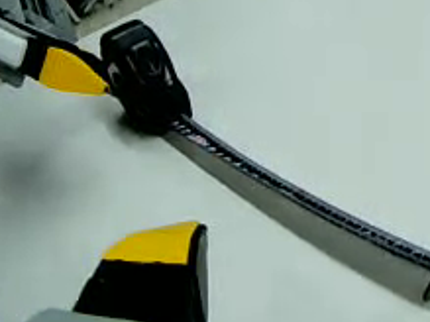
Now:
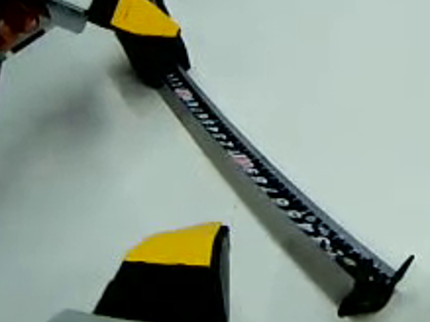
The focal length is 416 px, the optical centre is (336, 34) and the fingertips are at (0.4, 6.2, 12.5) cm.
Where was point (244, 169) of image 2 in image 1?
[283, 199]
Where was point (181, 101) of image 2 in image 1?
[194, 143]
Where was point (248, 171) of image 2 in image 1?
[283, 200]
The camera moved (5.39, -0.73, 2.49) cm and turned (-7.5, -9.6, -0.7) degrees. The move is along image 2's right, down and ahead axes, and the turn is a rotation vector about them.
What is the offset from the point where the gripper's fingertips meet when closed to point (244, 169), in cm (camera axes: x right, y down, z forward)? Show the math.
Match in image 1: (283, 199)
Lens distortion: large, but it has little effect on this depth
Corrected for the turn = (283, 199) rotated by (7.5, 9.6, 0.7) degrees = (352, 138)
Parallax in x = 352 - 244 = 108 px
Pixels from centre = 352 - 336 = 16 px
Depth = (focal length * move right - pixels from centre * move ahead) / parallax = (416 * 5.39 - 16 * 2.49) / 108 = (2242.24 - 39.84) / 108 = 2202.4 / 108 = 20.4 cm
Right of the camera ≈ -4.8 cm
Down from the camera ≈ 7.0 cm
Offset = (right, down, depth) - fingertips = (-4.8, 7.0, 20.4) - (0.4, 6.2, 12.5) = (-5.2, 0.8, 7.9) cm
Between the fingers? no
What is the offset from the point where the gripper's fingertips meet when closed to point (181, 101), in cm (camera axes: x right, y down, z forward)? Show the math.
Match in image 1: (194, 143)
Lens distortion: large, but it has little effect on this depth
Corrected for the turn = (194, 143) rotated by (7.5, 9.6, 0.7) degrees = (270, 82)
Parallax in x = 270 - 181 = 89 px
Pixels from centre = 270 - 336 = -66 px
Depth = (focal length * move right - pixels from centre * move ahead) / parallax = (416 * 5.39 - (-66) * 2.49) / 89 = (2242.24 - (-164.34)) / 89 = 2406.58 / 89 = 27.0 cm
Right of the camera ≈ -10.6 cm
Down from the camera ≈ 4.6 cm
Offset = (right, down, depth) - fingertips = (-10.6, 4.6, 27.0) - (0.4, 6.2, 12.5) = (-11.0, -1.6, 14.5) cm
Between the fingers? no
